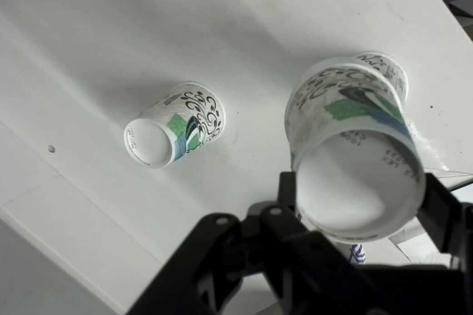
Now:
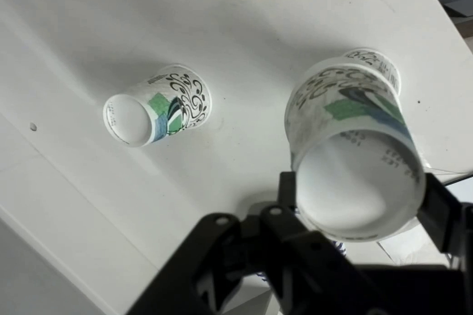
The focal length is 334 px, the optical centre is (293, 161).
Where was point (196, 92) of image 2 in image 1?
[210, 108]
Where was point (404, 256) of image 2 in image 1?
[423, 257]
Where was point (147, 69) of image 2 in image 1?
[160, 88]
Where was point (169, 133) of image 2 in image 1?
[187, 151]
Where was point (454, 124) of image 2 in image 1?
[468, 127]
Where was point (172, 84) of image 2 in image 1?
[188, 104]
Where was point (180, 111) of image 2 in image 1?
[197, 129]
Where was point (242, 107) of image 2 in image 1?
[256, 120]
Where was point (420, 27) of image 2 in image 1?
[430, 34]
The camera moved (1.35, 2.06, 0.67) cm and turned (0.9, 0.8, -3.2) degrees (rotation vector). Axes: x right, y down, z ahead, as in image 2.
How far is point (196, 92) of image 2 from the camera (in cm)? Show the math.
In image 1: (210, 108)
Lens distortion: small
With the camera's turn undone = (210, 108) rotated by (-0.9, -0.8, 3.2) degrees = (208, 109)
Disparity in y = 109 - 92 = 17 px
Pixels from centre = 109 - 161 = -52 px
Depth = (focal length * move down - pixels from centre * move ahead) / disparity = (334 * 2.06 - (-52) * 0.67) / 17 = (688.04 - (-34.84)) / 17 = 722.88 / 17 = 42.5 cm
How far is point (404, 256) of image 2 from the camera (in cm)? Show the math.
In image 1: (423, 257)
Lens distortion: small
With the camera's turn undone = (423, 257) rotated by (-0.9, -0.8, 3.2) degrees = (413, 269)
Disparity in y = 269 - 256 = 13 px
Pixels from centre = 269 - 161 = 108 px
Depth = (focal length * move down - pixels from centre * move ahead) / disparity = (334 * 2.06 - 108 * 0.67) / 13 = (688.04 - 72.36) / 13 = 615.68 / 13 = 47.4 cm
